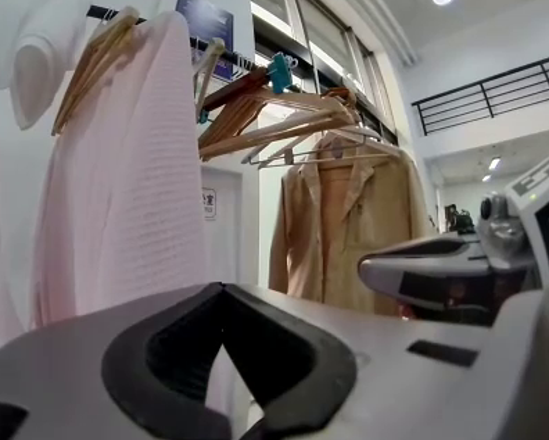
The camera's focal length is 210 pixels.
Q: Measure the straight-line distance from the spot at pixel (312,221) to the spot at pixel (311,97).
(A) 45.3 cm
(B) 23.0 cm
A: A
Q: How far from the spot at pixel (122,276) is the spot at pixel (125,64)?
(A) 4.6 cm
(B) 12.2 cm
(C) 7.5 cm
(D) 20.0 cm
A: D
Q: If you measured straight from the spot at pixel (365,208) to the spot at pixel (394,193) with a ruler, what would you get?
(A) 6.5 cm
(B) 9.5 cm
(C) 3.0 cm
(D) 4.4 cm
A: B
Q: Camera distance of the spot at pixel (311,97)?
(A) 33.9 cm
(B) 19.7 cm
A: A
